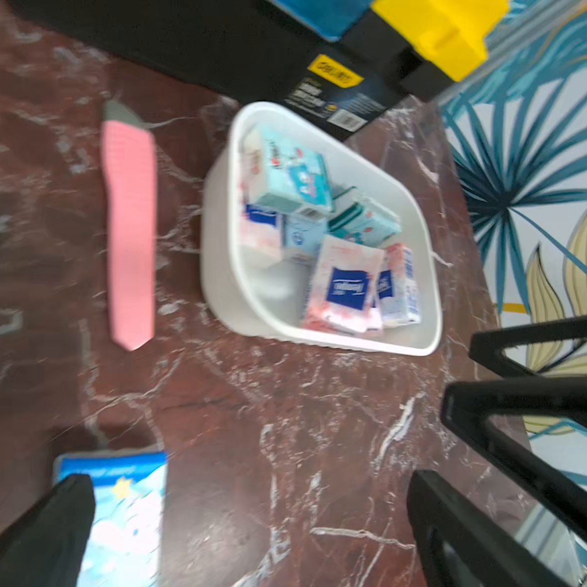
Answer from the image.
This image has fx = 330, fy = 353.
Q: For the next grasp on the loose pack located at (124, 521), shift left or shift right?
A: left
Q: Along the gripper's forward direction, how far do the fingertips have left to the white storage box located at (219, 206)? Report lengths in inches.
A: 6.1
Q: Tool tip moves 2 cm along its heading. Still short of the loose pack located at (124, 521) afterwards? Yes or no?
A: Yes
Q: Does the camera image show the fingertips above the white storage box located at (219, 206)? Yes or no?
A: No
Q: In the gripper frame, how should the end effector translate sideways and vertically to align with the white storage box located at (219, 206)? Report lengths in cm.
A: 2.0 to the left and 3.9 up
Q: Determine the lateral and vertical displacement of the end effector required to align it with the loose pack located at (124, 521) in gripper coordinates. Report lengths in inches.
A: 2.4 to the left and 3.1 down
